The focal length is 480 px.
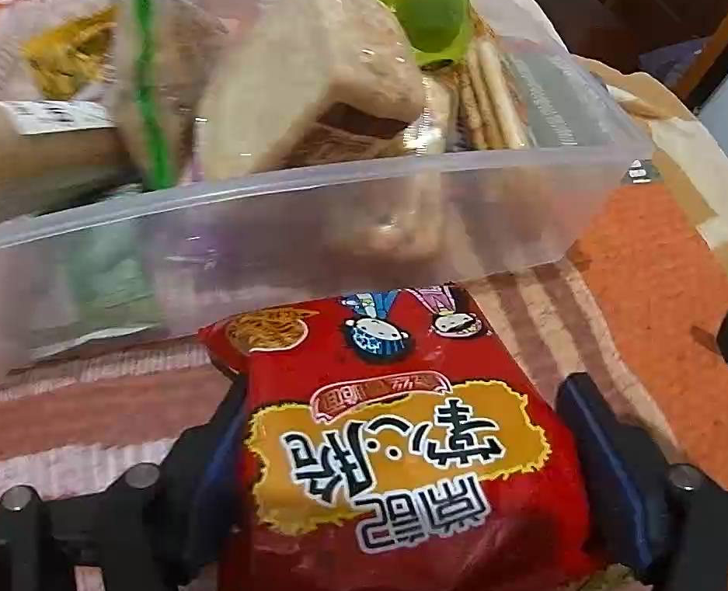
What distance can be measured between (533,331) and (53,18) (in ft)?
0.88

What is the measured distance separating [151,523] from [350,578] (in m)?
0.04

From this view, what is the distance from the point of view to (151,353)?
15.8 centimetres

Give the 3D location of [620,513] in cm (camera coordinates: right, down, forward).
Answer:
(4.5, 4.1, 7.1)

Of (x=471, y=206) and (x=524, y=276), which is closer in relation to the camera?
(x=471, y=206)

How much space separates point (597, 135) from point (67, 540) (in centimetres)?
20.7

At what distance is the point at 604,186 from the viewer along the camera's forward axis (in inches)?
6.31

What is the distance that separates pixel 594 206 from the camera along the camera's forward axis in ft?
0.56

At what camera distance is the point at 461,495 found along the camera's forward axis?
0.08 m

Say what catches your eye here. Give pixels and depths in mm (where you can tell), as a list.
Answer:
- red snack bag [406, 453]: 92 mm
- green cup [427, 4]: 160 mm
- clear plastic bin [259, 213]
- wrapped cracker block [307, 74]: 116 mm

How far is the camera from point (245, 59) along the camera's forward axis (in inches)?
5.55

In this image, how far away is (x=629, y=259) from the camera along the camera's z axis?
211 mm

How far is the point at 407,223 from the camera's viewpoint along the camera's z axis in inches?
5.74

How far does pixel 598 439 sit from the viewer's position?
8.7cm

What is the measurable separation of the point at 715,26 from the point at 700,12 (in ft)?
0.34

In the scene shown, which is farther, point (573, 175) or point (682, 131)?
point (682, 131)

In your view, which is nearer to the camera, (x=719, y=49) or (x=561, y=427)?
(x=561, y=427)

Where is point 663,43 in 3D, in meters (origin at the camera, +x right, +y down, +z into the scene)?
(1.279, -1.082, 1.559)
